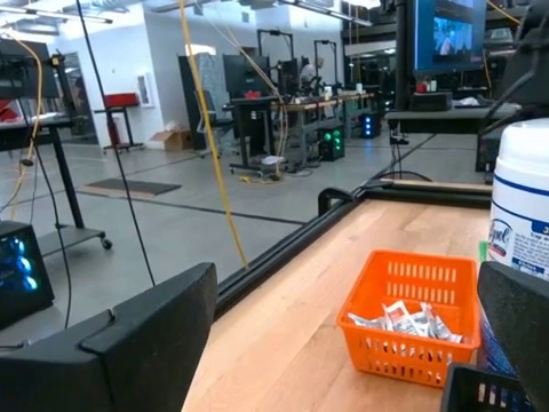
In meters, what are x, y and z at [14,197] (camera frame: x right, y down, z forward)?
(-2.127, -0.069, 3.255)

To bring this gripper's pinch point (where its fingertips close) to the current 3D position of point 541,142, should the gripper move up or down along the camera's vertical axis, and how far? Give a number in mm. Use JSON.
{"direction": "up", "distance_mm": 53}

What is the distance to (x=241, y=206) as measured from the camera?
2.86 metres

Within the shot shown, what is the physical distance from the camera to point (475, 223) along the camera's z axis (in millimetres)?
588

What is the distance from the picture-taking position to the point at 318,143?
409.8 cm

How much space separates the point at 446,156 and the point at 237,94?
223.8 centimetres

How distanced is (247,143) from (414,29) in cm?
337.5

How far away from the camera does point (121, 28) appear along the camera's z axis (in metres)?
5.02

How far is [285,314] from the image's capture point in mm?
419

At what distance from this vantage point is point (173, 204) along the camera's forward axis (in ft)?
10.16

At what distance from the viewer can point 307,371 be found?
0.33 meters

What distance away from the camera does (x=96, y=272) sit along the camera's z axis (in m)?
2.11

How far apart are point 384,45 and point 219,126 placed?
2.39 meters

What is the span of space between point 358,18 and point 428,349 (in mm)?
5238

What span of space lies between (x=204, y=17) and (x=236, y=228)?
351.1 cm

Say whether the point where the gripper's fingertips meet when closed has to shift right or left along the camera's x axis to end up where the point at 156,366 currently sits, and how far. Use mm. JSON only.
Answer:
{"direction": "left", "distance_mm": 45}

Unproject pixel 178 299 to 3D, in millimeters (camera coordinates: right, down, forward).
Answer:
(-21, 21, 86)

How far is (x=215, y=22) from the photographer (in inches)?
192.96

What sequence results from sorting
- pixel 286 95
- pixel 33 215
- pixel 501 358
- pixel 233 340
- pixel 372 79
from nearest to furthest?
pixel 501 358 → pixel 233 340 → pixel 33 215 → pixel 286 95 → pixel 372 79

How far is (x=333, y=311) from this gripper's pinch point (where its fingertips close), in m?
0.32

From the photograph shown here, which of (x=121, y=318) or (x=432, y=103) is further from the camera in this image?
(x=432, y=103)

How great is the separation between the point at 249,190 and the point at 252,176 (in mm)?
531

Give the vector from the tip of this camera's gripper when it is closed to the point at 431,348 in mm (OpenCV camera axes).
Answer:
(101, 90, 167)

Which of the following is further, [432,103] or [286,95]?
[286,95]

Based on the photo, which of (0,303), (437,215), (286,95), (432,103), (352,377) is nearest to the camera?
(352,377)

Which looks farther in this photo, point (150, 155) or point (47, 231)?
point (150, 155)

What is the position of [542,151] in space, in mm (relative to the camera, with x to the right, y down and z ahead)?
(135, -27, 172)
